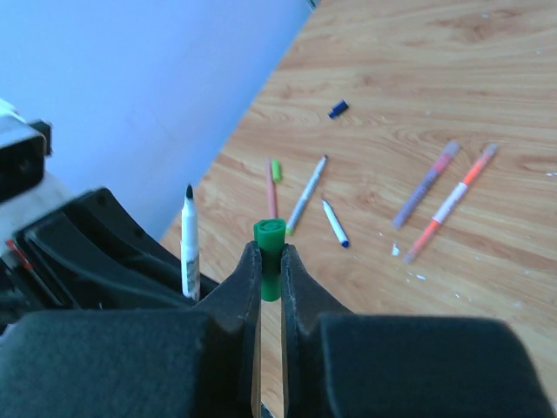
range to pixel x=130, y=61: 25.4 inches
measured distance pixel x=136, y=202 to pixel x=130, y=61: 11.1 inches
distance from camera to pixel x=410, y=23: 21.4 inches
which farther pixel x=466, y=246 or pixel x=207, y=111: pixel x=207, y=111
